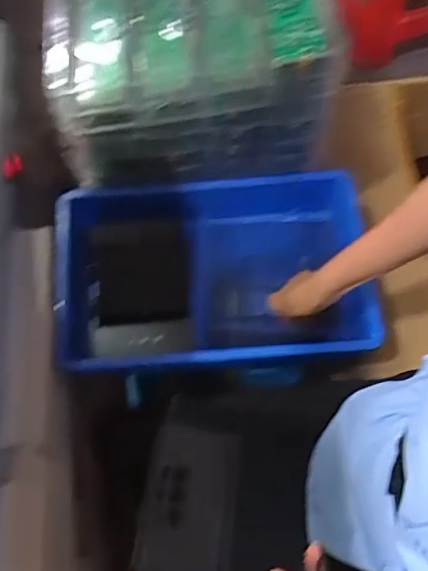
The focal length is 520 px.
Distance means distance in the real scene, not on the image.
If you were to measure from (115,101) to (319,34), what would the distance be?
25.0 centimetres

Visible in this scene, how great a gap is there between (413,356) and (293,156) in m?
0.350

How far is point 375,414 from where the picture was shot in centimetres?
52.2

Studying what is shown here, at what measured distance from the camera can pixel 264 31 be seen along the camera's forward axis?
2.256 feet

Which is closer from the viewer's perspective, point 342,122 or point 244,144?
point 244,144

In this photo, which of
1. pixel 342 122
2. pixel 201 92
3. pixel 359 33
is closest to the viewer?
pixel 201 92

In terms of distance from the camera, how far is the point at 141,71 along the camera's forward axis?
2.281 ft

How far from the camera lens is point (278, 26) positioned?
2.254ft

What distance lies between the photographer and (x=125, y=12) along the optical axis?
770 millimetres

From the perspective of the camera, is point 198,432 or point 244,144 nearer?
point 198,432

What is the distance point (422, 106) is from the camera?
1100 millimetres

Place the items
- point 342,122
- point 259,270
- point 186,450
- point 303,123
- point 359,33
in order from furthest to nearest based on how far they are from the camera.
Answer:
point 359,33 → point 342,122 → point 259,270 → point 303,123 → point 186,450

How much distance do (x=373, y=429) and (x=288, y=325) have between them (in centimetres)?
20.1

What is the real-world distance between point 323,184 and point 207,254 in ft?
0.636

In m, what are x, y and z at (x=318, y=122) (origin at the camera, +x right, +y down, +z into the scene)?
(0.133, -0.204, 0.745)

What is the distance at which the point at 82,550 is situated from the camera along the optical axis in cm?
70.8

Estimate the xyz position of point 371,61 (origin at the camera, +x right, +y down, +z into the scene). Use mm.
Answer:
(442, -616, 1673)

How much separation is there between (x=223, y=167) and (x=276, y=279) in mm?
177

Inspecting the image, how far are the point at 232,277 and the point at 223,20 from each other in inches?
13.00

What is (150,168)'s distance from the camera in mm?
771

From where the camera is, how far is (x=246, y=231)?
2.723 ft

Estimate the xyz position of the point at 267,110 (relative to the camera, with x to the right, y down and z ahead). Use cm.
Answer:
(6.3, -20.7, 69.9)

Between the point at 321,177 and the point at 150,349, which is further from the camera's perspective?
the point at 321,177
